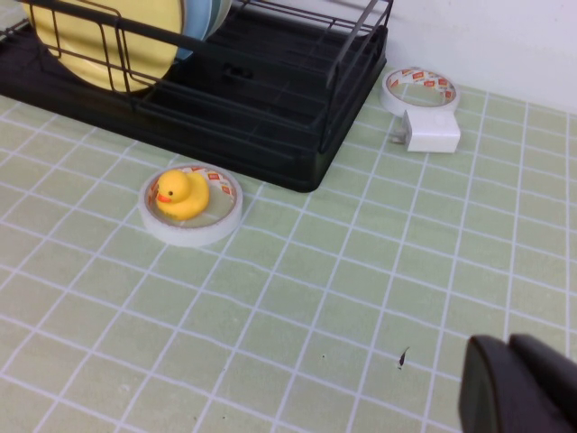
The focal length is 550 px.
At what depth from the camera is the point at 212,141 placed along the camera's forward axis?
0.562 metres

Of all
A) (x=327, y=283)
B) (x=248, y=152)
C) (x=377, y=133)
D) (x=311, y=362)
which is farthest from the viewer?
(x=377, y=133)

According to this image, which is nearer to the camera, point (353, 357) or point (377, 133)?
point (353, 357)

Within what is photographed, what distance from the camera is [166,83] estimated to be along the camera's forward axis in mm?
584

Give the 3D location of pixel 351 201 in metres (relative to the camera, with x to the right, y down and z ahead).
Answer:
(0.065, -0.027, 0.549)

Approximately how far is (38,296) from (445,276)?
345mm

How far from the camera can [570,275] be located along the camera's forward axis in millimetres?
507

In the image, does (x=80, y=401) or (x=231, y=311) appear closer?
(x=80, y=401)

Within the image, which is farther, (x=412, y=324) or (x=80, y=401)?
(x=412, y=324)

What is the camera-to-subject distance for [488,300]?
479 mm

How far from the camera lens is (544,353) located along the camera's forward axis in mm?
105

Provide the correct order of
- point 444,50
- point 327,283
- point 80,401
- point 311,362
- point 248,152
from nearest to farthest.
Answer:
point 80,401 < point 311,362 < point 327,283 < point 248,152 < point 444,50

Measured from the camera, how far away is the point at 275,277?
474 millimetres

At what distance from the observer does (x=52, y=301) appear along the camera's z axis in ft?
1.435

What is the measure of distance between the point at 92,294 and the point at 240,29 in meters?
0.447

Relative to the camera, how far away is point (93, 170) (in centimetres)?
54.7

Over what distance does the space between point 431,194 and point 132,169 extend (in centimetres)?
30.7

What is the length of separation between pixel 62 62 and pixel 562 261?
0.543 m

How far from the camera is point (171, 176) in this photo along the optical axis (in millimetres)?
493

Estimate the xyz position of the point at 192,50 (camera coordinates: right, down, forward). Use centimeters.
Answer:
(-8.4, -15.9, 49.0)

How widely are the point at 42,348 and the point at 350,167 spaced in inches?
13.50

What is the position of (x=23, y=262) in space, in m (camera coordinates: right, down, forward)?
(-0.219, 0.028, 0.460)

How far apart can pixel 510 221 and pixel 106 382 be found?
1.324 ft
